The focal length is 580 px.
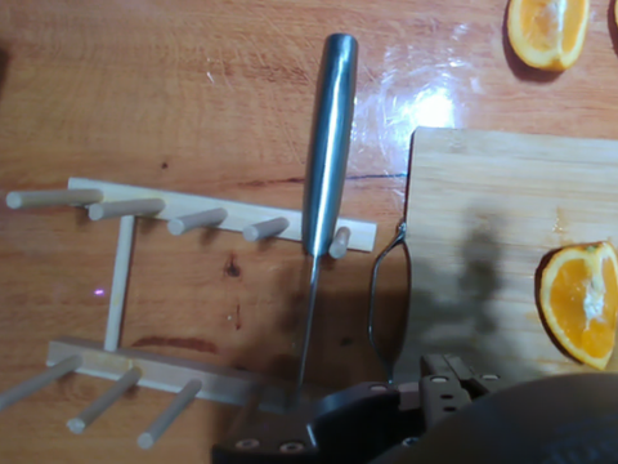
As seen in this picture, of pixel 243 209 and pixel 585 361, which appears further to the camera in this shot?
pixel 243 209

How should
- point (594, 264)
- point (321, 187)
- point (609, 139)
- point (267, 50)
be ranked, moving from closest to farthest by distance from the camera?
point (321, 187) → point (594, 264) → point (609, 139) → point (267, 50)

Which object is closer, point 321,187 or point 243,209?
point 321,187

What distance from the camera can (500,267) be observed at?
383mm

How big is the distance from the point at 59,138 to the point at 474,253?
0.987 ft

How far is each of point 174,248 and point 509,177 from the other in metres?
0.237

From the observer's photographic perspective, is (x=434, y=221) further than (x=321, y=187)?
Yes

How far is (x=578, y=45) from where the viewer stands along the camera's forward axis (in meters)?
0.364

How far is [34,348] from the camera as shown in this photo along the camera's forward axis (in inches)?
17.26

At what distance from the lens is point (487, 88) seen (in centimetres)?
39.4

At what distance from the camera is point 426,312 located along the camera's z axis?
1.281 ft

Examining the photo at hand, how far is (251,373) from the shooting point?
421mm

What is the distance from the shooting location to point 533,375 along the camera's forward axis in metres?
0.386

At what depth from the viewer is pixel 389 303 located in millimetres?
409

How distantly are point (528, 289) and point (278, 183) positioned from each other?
0.609ft

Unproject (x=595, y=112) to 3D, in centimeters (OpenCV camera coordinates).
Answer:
(19.5, -8.1, 38.7)

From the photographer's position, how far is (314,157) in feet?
1.039

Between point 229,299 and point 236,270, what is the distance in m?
0.022

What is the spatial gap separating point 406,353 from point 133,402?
0.201m

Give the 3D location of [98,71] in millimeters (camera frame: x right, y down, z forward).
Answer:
(-147, -112, 420)

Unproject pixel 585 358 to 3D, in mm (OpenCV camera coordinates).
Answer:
(174, 80, 358)

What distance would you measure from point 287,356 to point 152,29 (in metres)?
0.248

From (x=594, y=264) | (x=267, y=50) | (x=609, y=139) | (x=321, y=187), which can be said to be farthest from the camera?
(x=267, y=50)
